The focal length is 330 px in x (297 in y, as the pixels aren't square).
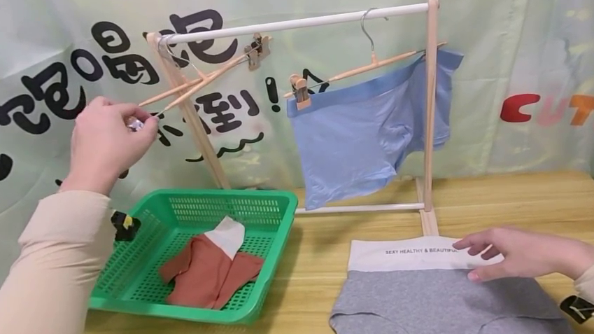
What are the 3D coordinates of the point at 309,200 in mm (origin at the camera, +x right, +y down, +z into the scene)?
(22, 62, 552)

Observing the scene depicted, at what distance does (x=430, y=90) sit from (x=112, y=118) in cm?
45.0

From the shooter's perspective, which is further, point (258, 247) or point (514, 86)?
point (258, 247)

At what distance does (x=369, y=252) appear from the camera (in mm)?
632

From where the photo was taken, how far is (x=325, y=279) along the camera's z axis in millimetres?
616

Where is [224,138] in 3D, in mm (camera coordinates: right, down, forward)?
(-161, -73, 766)

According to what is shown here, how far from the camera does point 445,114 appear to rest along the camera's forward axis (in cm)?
60.8

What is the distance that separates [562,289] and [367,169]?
36.9 centimetres

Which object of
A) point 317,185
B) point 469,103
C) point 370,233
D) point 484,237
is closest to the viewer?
point 484,237

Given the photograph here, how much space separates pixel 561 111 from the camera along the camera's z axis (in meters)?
0.581

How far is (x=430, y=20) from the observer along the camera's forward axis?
42.3 centimetres

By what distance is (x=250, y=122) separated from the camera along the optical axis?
0.735 meters

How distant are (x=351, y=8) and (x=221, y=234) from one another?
549 millimetres

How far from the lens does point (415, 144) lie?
2.231 ft

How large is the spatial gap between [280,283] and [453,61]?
1.782 feet

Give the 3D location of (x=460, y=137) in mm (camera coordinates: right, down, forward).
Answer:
(346, -68, 654)

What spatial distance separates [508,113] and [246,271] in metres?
0.613

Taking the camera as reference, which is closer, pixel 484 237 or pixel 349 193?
pixel 484 237

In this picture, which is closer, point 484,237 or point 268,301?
point 484,237

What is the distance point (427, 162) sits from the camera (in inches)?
22.79

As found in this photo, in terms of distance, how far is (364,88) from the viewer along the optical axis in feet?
1.631

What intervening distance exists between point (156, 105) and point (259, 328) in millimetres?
451

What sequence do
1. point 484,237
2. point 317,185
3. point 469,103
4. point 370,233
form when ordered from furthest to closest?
point 370,233
point 469,103
point 317,185
point 484,237
